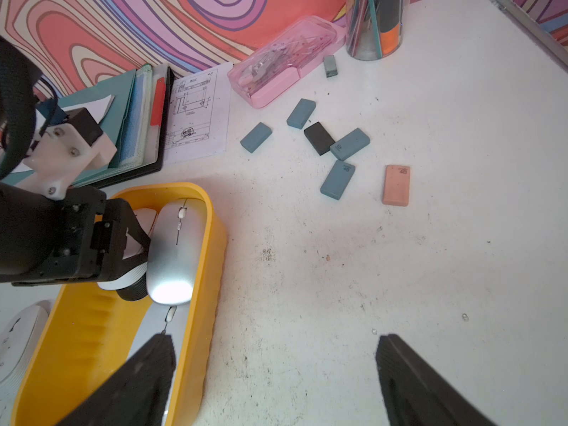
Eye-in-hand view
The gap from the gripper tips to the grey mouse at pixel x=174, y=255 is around 7.3 in.
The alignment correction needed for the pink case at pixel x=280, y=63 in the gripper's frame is 0.1 in left and 4.7 in up.
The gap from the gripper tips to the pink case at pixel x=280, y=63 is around 17.0 in.
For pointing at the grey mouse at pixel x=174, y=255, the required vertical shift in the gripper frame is down.
